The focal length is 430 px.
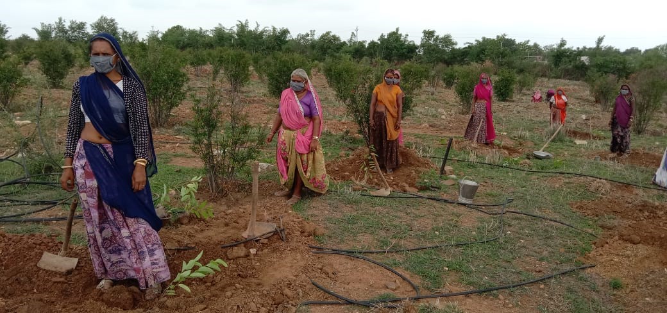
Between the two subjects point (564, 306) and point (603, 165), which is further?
point (603, 165)

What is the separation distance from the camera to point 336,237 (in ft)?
13.3

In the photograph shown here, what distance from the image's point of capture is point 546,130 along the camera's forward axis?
32.9 feet

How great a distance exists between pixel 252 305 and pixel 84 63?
1896 centimetres

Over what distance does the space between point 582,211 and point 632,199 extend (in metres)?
1.01

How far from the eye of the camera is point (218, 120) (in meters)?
4.82

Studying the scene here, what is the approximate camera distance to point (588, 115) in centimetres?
1390

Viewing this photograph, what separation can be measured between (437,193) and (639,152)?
529cm

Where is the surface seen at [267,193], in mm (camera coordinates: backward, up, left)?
(-5238, -454, 818)

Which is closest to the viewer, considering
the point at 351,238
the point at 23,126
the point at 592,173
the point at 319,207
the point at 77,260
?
the point at 77,260

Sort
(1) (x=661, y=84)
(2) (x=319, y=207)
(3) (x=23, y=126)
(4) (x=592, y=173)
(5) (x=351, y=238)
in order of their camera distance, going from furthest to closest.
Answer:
(1) (x=661, y=84) > (3) (x=23, y=126) > (4) (x=592, y=173) > (2) (x=319, y=207) > (5) (x=351, y=238)

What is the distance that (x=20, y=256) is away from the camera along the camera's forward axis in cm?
320

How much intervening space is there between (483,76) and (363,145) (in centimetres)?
271

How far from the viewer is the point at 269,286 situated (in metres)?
3.03

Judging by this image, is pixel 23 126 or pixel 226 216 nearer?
pixel 226 216

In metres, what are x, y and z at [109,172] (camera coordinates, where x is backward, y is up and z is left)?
(-2.63, -0.10, 1.38)

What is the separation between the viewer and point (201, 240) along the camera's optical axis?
12.0ft

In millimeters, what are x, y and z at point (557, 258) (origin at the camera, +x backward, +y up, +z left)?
(-3863, -929, -2030)

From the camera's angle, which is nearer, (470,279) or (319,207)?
(470,279)

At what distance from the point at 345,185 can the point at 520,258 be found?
2392mm

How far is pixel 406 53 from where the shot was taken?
109 feet

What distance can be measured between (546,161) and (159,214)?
652 cm

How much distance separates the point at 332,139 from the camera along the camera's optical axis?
860 centimetres
